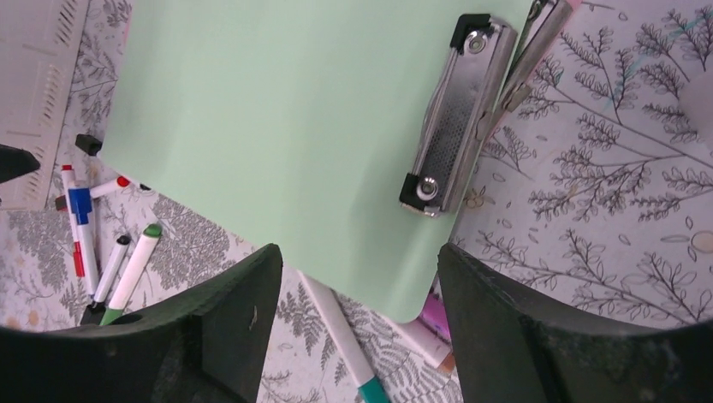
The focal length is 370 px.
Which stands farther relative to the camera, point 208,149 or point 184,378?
point 208,149

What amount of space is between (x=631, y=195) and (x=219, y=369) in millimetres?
177

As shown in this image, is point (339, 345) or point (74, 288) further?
point (74, 288)

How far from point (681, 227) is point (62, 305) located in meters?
0.514

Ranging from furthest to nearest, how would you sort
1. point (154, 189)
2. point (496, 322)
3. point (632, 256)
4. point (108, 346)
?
point (154, 189)
point (632, 256)
point (496, 322)
point (108, 346)

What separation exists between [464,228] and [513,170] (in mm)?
38

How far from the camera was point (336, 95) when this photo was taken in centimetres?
22.7

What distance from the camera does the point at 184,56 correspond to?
0.950 feet

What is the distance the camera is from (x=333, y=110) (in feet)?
0.749

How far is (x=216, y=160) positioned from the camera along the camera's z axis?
27.6cm

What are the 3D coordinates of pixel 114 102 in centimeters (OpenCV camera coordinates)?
(-21.7, -8.9, 33.3)

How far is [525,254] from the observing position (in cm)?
18.2

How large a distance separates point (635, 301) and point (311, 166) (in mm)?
183

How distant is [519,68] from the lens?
0.570ft

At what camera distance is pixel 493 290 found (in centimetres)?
9.2

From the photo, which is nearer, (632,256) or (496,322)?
(496,322)

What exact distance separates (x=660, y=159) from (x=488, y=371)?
0.133m

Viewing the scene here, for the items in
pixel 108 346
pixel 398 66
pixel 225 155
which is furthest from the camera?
pixel 225 155

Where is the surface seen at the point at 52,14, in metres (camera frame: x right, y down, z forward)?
(-0.269, -0.166, 0.331)

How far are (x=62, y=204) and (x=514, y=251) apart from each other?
40.1 centimetres

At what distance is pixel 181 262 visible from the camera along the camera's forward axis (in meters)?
0.299

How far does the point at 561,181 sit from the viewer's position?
17.4 centimetres

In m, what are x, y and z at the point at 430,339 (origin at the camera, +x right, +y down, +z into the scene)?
(0.040, 0.074, 0.196)
